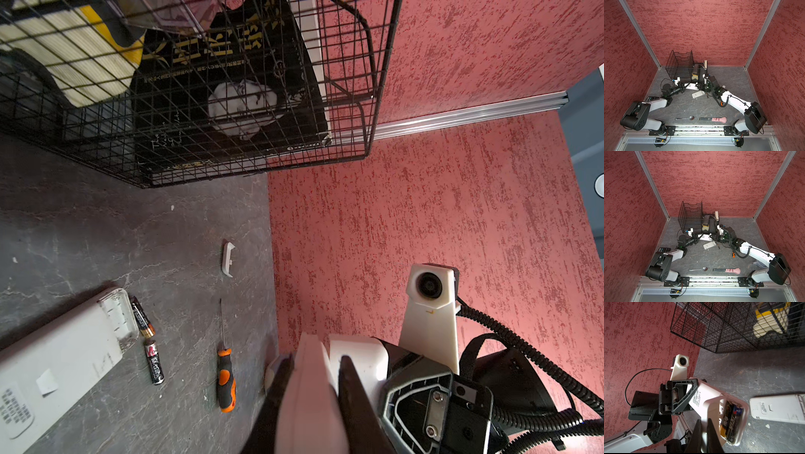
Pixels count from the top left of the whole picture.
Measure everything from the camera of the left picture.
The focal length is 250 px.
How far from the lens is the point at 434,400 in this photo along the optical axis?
0.174 m

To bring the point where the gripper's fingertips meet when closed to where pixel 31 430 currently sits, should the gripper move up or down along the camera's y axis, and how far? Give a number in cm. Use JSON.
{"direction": "down", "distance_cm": 6.3}

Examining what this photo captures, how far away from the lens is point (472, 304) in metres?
0.715

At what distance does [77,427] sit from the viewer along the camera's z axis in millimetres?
201

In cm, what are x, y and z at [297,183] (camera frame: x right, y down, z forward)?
(-1.1, -13.6, 85.3)

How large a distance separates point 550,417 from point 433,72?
0.641 m

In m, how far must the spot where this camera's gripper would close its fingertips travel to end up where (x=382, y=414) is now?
0.076

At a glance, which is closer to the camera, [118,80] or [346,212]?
[118,80]

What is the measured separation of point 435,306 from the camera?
0.203 meters

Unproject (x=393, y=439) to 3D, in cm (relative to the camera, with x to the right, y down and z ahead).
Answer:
(5.3, 11.3, 14.3)

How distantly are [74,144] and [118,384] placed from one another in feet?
0.638

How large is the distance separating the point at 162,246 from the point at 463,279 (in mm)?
777

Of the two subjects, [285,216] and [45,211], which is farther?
[285,216]

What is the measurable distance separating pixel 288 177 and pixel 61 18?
71.6cm

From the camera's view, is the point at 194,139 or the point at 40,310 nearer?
the point at 40,310

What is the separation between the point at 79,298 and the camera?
0.701 feet

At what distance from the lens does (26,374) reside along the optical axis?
162mm

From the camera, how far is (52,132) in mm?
203

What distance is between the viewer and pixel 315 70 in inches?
9.30

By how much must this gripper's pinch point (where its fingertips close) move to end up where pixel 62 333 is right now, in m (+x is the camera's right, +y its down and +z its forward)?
(-0.167, 0.017, 0.089)

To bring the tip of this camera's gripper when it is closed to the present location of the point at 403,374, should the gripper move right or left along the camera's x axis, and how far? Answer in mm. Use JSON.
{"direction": "right", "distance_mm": 63}

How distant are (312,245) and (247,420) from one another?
0.459 m

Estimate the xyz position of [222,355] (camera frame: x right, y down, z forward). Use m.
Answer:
(-0.120, 0.184, 0.401)

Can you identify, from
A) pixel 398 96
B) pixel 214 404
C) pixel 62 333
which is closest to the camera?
pixel 62 333

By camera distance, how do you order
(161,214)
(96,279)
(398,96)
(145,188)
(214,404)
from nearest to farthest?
(96,279) < (145,188) < (161,214) < (214,404) < (398,96)

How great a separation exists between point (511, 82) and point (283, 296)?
0.860 meters

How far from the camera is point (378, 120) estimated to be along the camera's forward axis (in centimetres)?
79.2
